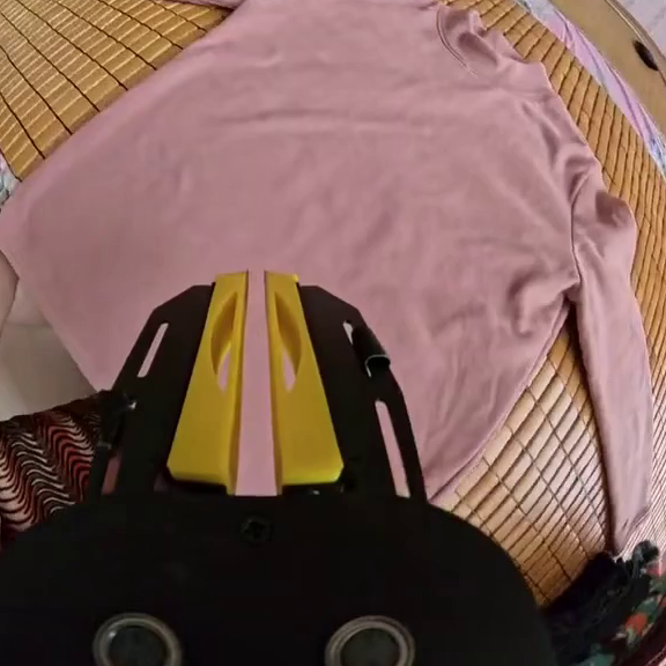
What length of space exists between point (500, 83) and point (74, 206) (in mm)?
511

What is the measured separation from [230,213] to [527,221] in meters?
0.31

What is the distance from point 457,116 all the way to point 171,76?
31.3 cm

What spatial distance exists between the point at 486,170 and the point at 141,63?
1.303ft

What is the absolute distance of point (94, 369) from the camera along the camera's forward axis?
220 millimetres

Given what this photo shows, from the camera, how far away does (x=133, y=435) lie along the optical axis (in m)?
0.06

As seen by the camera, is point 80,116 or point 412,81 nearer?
point 80,116

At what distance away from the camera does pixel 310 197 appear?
26.1cm

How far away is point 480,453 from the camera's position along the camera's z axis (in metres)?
0.28

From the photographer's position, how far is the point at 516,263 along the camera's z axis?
11.92 inches

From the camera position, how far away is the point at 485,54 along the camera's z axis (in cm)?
30.0

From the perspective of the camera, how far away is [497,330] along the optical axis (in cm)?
29.2

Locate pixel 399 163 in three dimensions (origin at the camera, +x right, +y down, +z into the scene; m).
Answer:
(0.070, -0.156, 0.283)

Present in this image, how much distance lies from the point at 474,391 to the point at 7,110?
1.973ft

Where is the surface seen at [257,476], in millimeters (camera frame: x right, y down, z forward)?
(-55, 116, 244)

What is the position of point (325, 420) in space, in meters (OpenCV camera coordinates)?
(-0.001, 0.020, 0.074)

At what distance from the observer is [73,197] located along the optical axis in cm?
21.2

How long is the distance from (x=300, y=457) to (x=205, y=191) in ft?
0.81

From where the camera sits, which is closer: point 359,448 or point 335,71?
point 359,448

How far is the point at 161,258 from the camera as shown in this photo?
0.765ft
